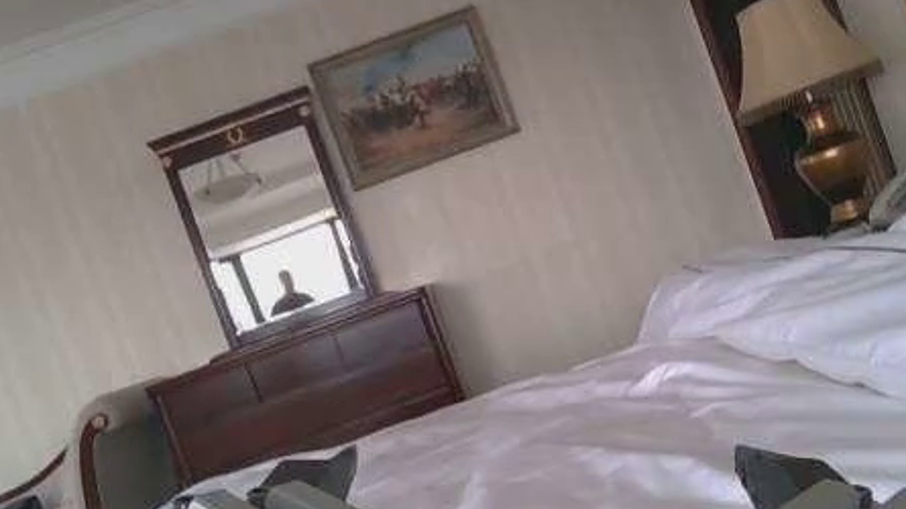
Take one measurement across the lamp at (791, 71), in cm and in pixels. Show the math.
Actual size ≈ 56.1 cm
Edge pixels: (739, 13), (866, 154)
Size in pixels = √((866 − 739)² + (154 − 13)²) = 190 px
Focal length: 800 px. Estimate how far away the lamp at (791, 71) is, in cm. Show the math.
Depth = focal length × actual size / size in pixels = 800 × 56.1 / 190 = 236.2 cm
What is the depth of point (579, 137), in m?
3.629
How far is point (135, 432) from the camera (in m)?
3.050
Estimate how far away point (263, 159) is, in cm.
351.9
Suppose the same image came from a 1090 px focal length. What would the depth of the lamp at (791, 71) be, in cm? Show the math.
Depth = focal length × actual size / size in pixels = 1090 × 56.1 / 190 = 321.8 cm
